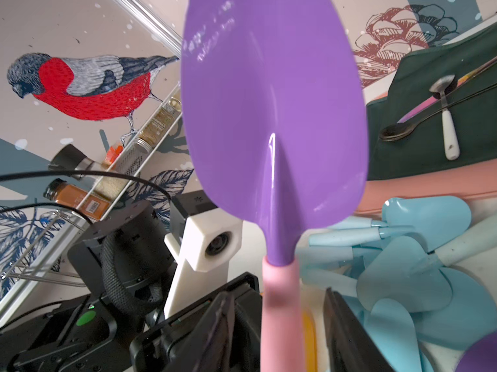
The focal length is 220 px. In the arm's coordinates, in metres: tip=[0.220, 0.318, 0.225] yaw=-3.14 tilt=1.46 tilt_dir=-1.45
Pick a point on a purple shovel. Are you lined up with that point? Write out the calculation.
Purple shovel: pixel (273, 102)
Where the gripper would land if lowered vertically: below the image
Gap right in the image ≈ 0.052 m
Gap up in the image ≈ 0.020 m
Image right, in the arm's axes = (cos(yaw), sin(yaw)) = (cos(-3.14), sin(-3.14)) = (-1.000, -0.002)
Image up, in the arm's axes = (-sin(yaw), cos(yaw)) = (0.002, -1.000)
Move = gap right · image right + gap up · image up = 0.052 · (-1.000, -0.002) + 0.020 · (0.002, -1.000) = (-0.052, -0.020) m
New position = tip + move = (0.220, 0.318) + (-0.052, -0.020) = (0.168, 0.298) m
Length of the move = √((-0.052)² + (-0.020)²) = 0.056 m
Lined up (within 0.02 m)? 0.056 ≥ 0.02, so no
